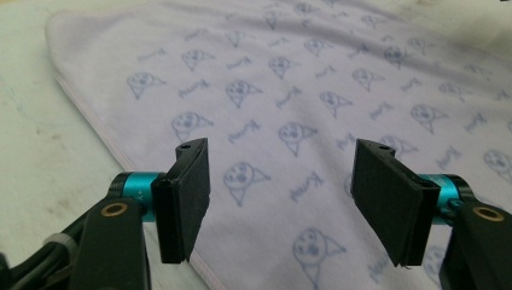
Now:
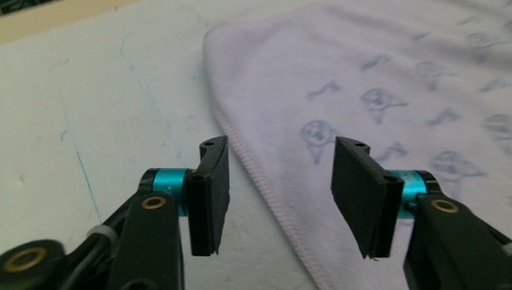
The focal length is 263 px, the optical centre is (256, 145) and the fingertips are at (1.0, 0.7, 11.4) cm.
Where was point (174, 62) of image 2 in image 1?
[19, 46]
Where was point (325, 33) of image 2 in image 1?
[162, 19]
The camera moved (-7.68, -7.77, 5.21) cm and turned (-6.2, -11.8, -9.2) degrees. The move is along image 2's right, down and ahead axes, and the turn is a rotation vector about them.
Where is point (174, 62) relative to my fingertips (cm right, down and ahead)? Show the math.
Same point in image 1: (19, 46)
Lens distortion: small
Without the rotation = (19, 46) rotated by (6.2, 11.8, 9.2) degrees = (112, -1)
Parallax in y = -1 - 62 = -63 px
Pixels from centre = -1 - 145 = -146 px
Depth = (focal length * move down - pixels from centre * move ahead) / parallax = (263 * (-7.77) - (-146) * 5.21) / (-63) = (-2043.51 - (-760.66)) / (-63) = -1282.85 / (-63) = 20.4 cm
Right of the camera = (x - centre x) * depth / focal length = (174 - 256) * 20.4 / 263 = -6.4 cm
Down from the camera = (y - centre y) * depth / focal length = (62 - 145) * 20.4 / 263 = -6.4 cm
From the fingertips = (right, down, depth) - fingertips = (-6.4, -6.4, 20.4) - (1.0, 0.7, 11.4) = (-7.4, -7.1, 9.0) cm
Between the fingers? no
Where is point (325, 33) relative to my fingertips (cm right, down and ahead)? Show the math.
Same point in image 1: (162, 19)
Lens distortion: small
Without the rotation = (162, 19) rotated by (6.2, 11.8, 9.2) degrees = (239, -21)
Parallax in x = 239 - 325 = -86 px
Pixels from centre = 239 - 256 = -17 px
Depth = (focal length * move right - pixels from centre * move ahead) / parallax = (263 * (-7.68) - (-17) * 5.21) / (-86) = (-2019.84 - (-88.57)) / (-86) = -1931.27 / (-86) = 22.5 cm
Right of the camera = (x - centre x) * depth / focal length = (325 - 256) * 22.5 / 263 = 5.9 cm
Down from the camera = (y - centre y) * depth / focal length = (33 - 145) * 22.5 / 263 = -9.6 cm
From the fingertips = (right, down, depth) - fingertips = (5.9, -9.6, 22.5) - (1.0, 0.7, 11.4) = (4.9, -10.3, 11.1) cm
Between the fingers? no
